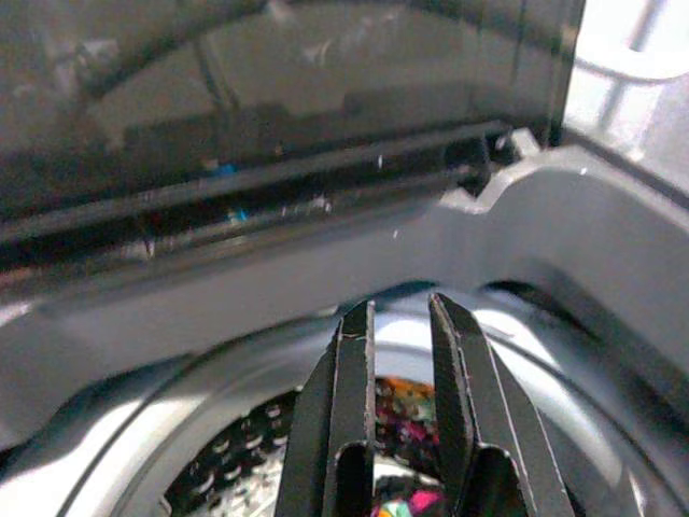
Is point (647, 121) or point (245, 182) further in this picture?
point (647, 121)

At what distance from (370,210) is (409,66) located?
0.085 meters

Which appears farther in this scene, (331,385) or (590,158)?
(590,158)

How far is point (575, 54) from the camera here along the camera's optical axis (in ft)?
0.911

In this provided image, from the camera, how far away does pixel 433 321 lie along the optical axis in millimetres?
98

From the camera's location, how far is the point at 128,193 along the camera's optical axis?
22.6 cm

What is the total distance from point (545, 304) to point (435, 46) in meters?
0.203

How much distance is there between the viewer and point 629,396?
29.3cm

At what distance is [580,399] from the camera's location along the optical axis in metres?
0.321

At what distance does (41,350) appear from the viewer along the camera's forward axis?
221 millimetres

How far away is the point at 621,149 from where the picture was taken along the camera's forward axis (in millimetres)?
264

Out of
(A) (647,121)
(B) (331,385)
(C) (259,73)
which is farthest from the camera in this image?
(A) (647,121)

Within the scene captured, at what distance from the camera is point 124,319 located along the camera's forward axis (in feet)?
0.757

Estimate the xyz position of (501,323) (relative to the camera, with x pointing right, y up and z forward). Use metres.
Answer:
(0.123, -0.053, 0.350)

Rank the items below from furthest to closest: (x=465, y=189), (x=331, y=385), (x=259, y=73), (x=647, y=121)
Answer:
1. (x=647, y=121)
2. (x=465, y=189)
3. (x=259, y=73)
4. (x=331, y=385)

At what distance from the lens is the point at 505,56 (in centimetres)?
26.6

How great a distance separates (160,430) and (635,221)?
340 mm

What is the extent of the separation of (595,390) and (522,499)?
11.73 inches

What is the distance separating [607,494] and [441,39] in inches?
12.69

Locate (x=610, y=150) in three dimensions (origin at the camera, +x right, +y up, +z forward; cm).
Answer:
(16.0, 6.5, 26.5)

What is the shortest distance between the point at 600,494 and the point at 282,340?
0.844 ft

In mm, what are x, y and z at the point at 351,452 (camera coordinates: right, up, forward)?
(1, -30, 68)
